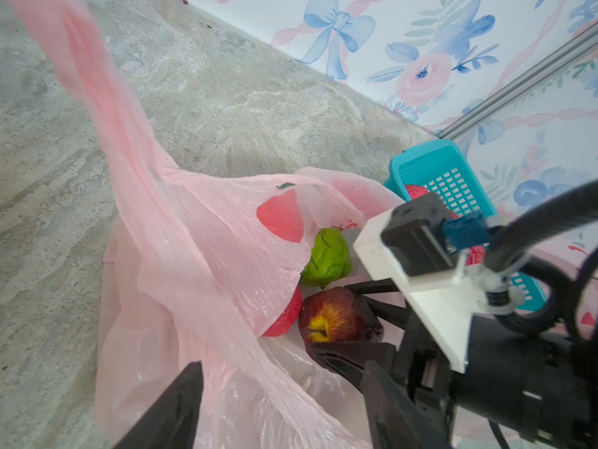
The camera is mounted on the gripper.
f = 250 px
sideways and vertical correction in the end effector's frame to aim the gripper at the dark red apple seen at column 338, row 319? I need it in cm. The in-plane displacement from the gripper axis to the dark red apple seen at column 338, row 319 amounts to 4.7 cm to the right and 7.6 cm down.
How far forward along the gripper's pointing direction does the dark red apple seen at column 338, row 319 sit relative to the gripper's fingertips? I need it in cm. The dark red apple seen at column 338, row 319 is 9.8 cm ahead.
